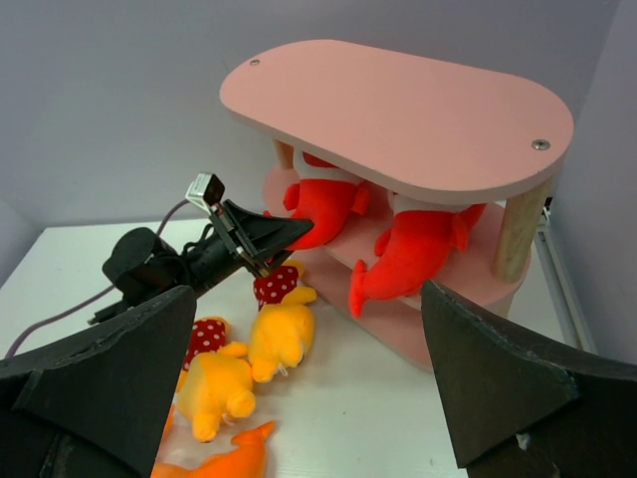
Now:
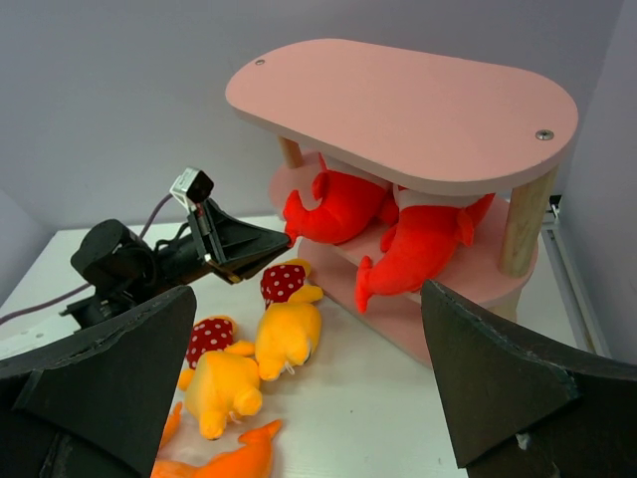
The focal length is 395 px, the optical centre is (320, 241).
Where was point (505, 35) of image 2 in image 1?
[500, 39]
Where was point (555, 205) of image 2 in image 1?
[547, 207]
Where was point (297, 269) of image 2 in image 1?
[290, 270]
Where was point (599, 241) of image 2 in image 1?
[589, 245]
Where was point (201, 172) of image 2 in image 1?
moved
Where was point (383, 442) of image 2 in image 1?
[376, 444]
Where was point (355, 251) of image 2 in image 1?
[349, 254]
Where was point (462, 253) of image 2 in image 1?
[456, 257]
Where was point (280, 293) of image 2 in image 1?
[273, 294]
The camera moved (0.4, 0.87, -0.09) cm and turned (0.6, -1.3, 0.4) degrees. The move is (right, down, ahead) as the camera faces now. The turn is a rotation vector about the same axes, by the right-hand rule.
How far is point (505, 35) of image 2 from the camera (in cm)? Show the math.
Match in image 1: (500, 39)
Lens distortion: small
Corrected for the turn = (500, 39) rotated by (-0.6, 1.3, -0.4) degrees = (509, 41)
Disparity in y = 41 - 35 = 6 px, too small to triangulate
Depth ≈ 54.2 cm
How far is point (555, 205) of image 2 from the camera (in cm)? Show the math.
Match in image 1: (547, 207)
Lens distortion: small
Corrected for the turn = (547, 207) rotated by (-0.6, 1.3, -0.4) degrees = (559, 209)
Disparity in x = 559 - 555 = 4 px, too small to triangulate
Depth ≈ 71.8 cm
